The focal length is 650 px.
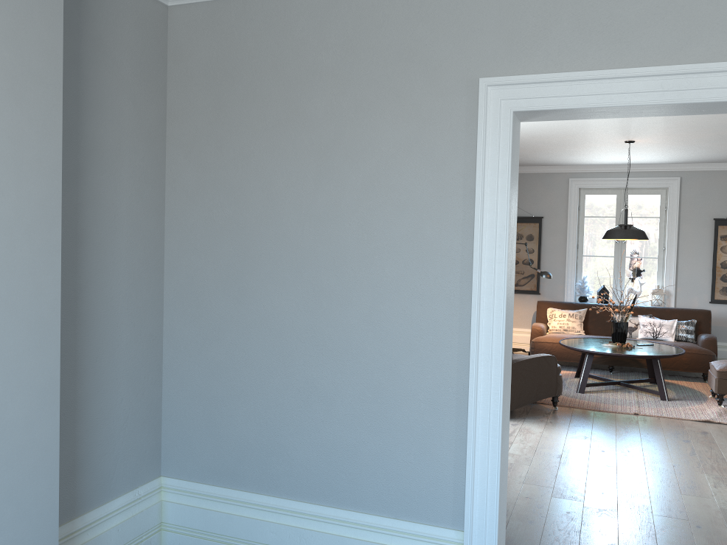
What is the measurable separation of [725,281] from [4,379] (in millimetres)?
8910

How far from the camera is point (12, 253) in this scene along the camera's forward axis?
6.77ft

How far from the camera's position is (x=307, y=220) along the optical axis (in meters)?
2.92

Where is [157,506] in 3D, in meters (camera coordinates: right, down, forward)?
(-1.00, 1.13, 3.16)

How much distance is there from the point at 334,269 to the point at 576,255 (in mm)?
7262

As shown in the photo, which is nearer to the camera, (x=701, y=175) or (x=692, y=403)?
(x=692, y=403)

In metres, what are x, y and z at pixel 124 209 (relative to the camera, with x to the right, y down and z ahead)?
(-1.07, -0.28, 2.93)

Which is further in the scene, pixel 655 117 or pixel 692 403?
pixel 692 403

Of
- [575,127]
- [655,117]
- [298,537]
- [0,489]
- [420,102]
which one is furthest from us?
[575,127]

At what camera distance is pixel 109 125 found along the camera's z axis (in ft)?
9.25

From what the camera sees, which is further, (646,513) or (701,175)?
(701,175)

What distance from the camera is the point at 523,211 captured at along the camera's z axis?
9637 millimetres

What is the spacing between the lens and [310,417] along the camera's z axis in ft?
9.65

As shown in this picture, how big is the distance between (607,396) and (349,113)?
5180 millimetres

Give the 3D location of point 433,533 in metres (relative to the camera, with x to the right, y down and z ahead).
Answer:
(0.29, 1.09, 2.74)

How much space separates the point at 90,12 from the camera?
2.69 metres

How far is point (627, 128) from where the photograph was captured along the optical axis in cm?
642

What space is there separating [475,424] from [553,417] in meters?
3.66

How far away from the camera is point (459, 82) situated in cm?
266

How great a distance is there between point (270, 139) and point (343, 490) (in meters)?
1.61

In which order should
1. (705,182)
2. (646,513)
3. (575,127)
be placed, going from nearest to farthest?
1. (646,513)
2. (575,127)
3. (705,182)

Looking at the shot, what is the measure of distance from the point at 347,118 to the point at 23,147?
4.24ft

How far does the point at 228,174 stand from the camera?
306 centimetres
